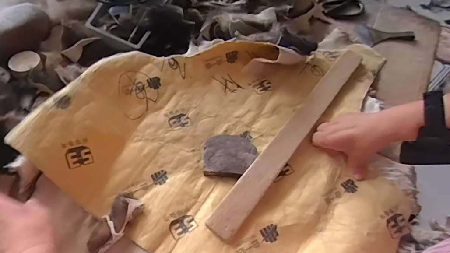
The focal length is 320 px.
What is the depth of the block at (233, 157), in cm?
52.4
